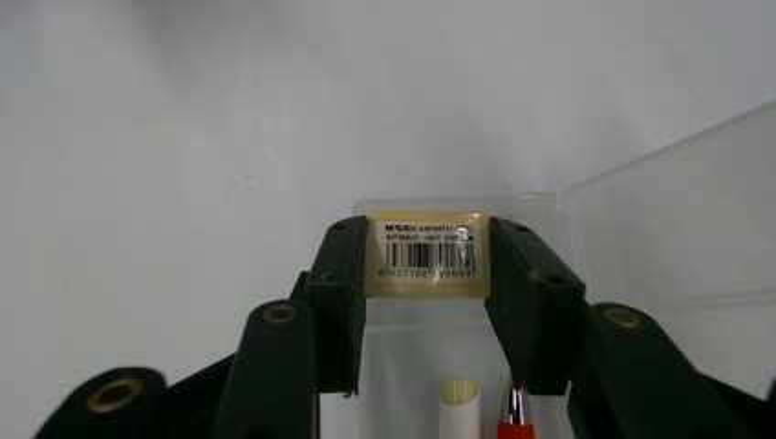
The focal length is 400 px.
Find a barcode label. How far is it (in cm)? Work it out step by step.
Pixel: (427, 267)
Opposite edges: (374, 253), (480, 253)
Size in the image = 480 - 374 = 106 px
True size ~ 2.3 cm
Depth = focal length * true size / size in the image = 400 * 2.3 / 106 = 8.7 cm
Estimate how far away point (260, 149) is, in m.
0.162
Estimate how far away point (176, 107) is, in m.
0.166
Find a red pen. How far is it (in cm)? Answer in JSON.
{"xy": [518, 417], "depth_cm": 12.8}
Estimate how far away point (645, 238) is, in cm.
13.1
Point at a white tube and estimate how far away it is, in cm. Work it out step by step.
Pixel: (462, 401)
Opposite edges: (440, 407), (480, 407)
Size in the image = 480 - 440 = 40 px
True size ~ 1.3 cm
Depth = focal length * true size / size in the image = 400 * 1.3 / 40 = 13.0 cm
